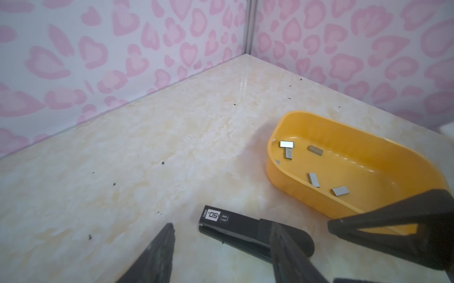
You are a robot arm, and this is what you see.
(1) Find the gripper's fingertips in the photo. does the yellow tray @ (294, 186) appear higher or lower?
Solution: higher
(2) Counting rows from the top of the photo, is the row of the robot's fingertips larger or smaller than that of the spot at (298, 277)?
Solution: smaller
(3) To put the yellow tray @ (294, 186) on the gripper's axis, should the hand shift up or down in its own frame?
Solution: down
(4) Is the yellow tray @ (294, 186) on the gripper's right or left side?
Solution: right
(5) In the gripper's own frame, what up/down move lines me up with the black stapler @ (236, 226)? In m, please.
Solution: down: 0.100
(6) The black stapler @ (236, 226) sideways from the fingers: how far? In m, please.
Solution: right: 0.021
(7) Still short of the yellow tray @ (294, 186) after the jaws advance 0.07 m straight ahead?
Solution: yes
